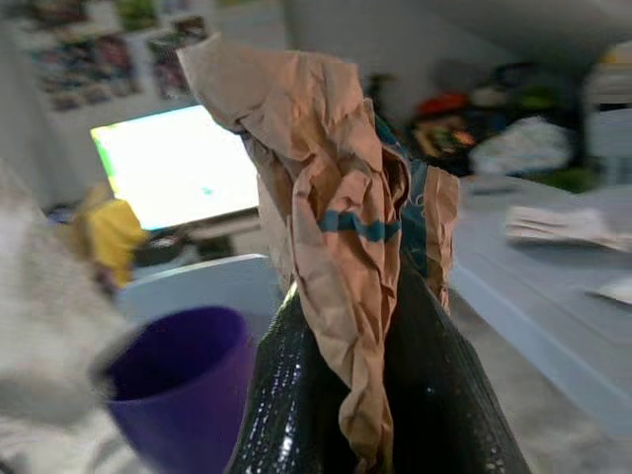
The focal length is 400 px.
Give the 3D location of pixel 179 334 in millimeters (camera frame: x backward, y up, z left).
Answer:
(-838, -216, 283)

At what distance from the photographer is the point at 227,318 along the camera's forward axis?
79.7 cm

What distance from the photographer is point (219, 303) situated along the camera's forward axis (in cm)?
93.2

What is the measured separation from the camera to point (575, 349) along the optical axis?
0.940 ft

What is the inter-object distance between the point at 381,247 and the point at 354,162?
18 millimetres

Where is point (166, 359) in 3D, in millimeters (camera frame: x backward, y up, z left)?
(-837, -269, 309)

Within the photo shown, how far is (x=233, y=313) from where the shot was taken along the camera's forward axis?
2.597ft

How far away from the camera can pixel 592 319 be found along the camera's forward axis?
314 mm

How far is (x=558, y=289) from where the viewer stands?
1.188ft

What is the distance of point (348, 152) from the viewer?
7.4 centimetres

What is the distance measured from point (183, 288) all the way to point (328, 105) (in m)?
0.911

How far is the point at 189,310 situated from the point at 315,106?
0.818 m

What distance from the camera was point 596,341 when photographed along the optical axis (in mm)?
290

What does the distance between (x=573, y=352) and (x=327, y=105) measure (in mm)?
296

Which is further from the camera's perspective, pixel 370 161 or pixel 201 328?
pixel 201 328
